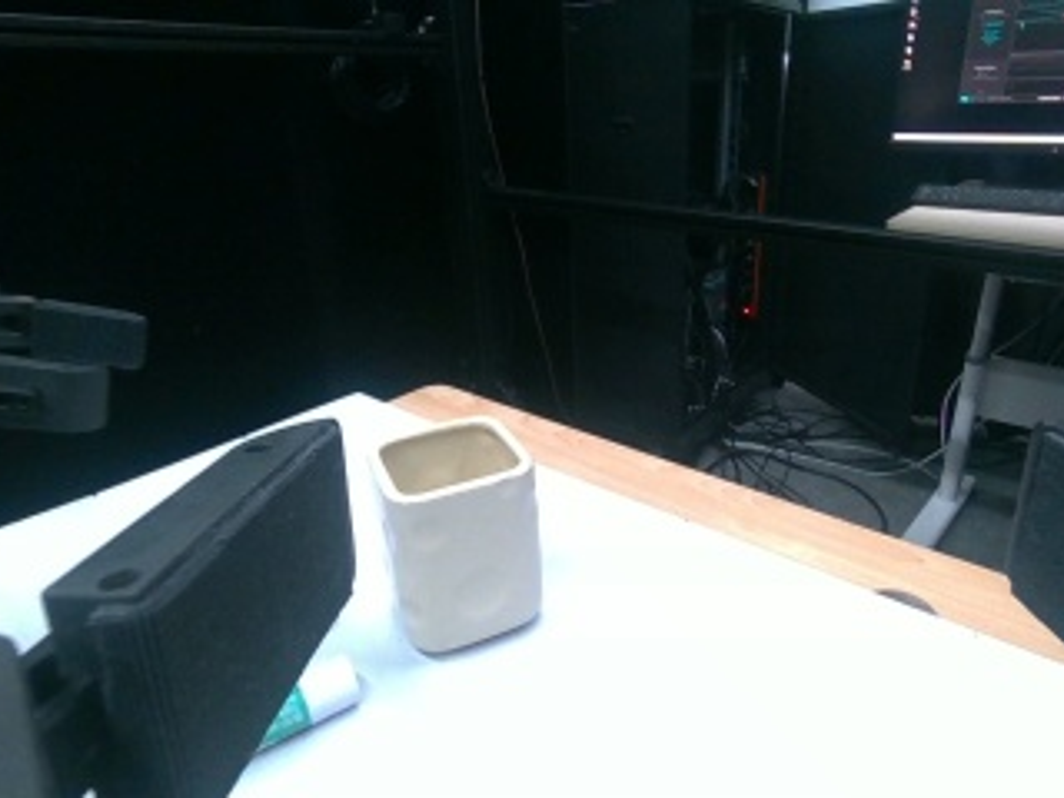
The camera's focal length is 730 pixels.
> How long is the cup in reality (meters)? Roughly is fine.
0.13 m
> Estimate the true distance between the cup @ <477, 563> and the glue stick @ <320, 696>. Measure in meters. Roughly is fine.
0.10 m
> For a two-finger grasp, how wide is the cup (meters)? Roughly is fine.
0.08 m
